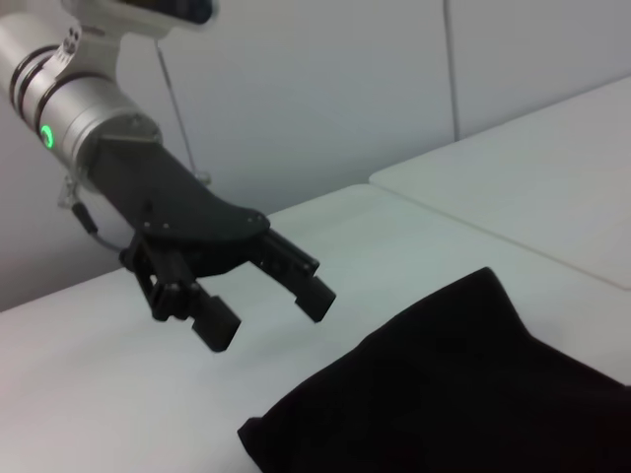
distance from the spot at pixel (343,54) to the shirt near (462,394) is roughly 54 centimetres
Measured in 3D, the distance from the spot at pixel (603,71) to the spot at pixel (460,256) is 60 centimetres.
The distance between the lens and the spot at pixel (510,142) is 86 centimetres.
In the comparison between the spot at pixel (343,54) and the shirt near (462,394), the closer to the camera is the shirt near (462,394).
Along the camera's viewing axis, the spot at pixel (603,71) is 99 centimetres out.
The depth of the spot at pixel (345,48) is 81 centimetres.
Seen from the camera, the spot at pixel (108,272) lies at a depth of 78 centimetres.
